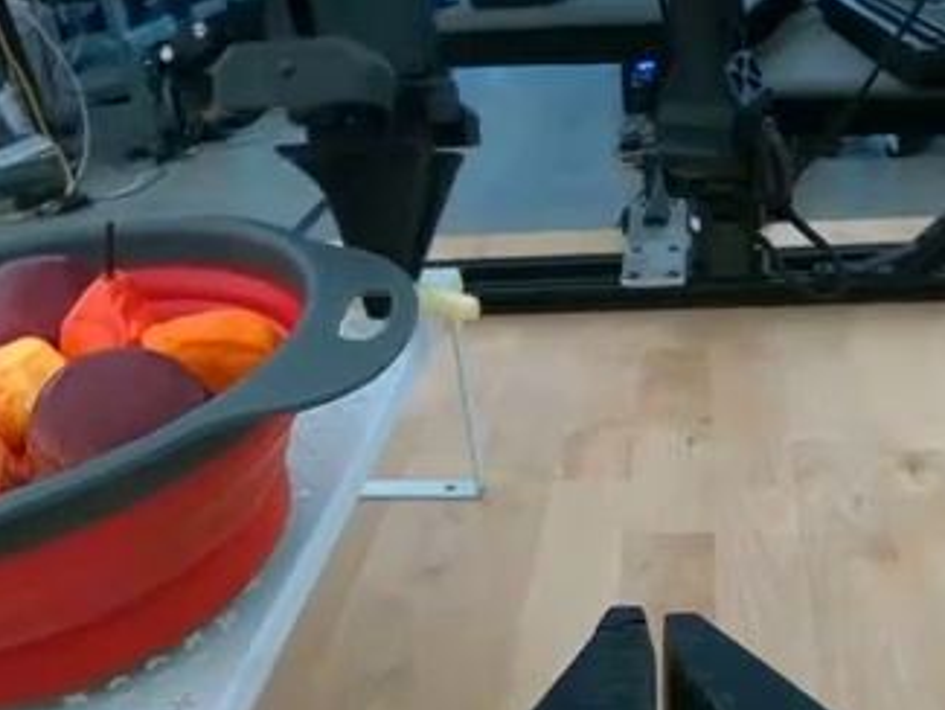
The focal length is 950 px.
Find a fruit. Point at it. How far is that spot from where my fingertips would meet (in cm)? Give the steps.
Where the fingertips would meet: pixel (647, 645), depth ≈ 11.0 cm
Fruit: pixel (123, 388), depth ≈ 22.0 cm
Ahead = object depth - fingertip depth = 22.0 - 11.0 = 11.0 cm
Right of the fingertips ≈ -11.2 cm
Down from the fingertips ≈ -4.1 cm
Total distance = √(ahead² + right² + down²) = √(11.0² + (-11.2)² + (-4.1)²) = 16.2 cm
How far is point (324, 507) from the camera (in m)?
0.31
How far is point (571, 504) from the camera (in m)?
0.54
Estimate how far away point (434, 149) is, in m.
0.40
